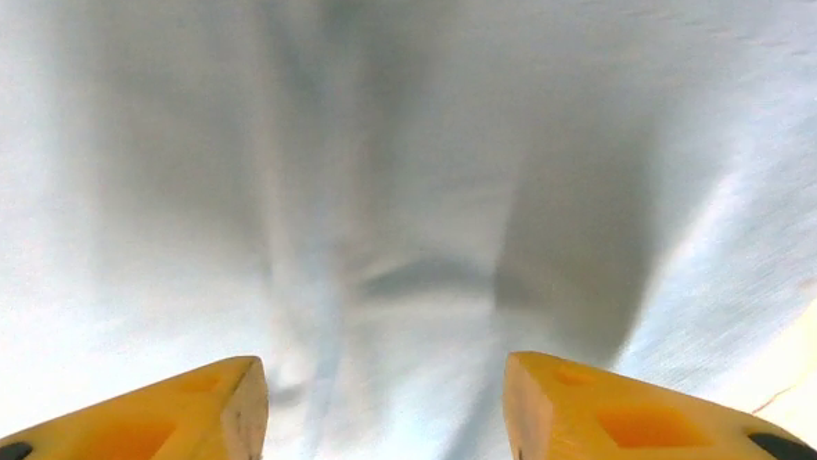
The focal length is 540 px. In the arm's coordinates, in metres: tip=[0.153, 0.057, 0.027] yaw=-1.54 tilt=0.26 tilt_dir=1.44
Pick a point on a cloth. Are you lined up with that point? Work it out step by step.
Cloth: at (373, 117)
Spot straight below the gripper: (408, 311)
Gap right in the picture ≈ -0.006 m
Gap up in the picture ≈ 0.041 m
Picture right, in the arm's axes = (cos(yaw), sin(yaw)) = (cos(-1.54), sin(-1.54)) = (0.031, -1.000)
Picture up, in the arm's axes = (-sin(yaw), cos(yaw)) = (1.000, 0.031)
Move = gap right * picture right + gap up * picture up = -0.006 * (0.031, -1.000) + 0.041 * (1.000, 0.031) = (0.041, 0.007) m
New position = tip + move = (0.153, 0.057) + (0.041, 0.007) = (0.194, 0.064) m
Distance to move = sqrt(0.041^2 + 0.007^2) = 0.042 m
Lined up (within 0.02 m)? 0.042 >= 0.02, so no
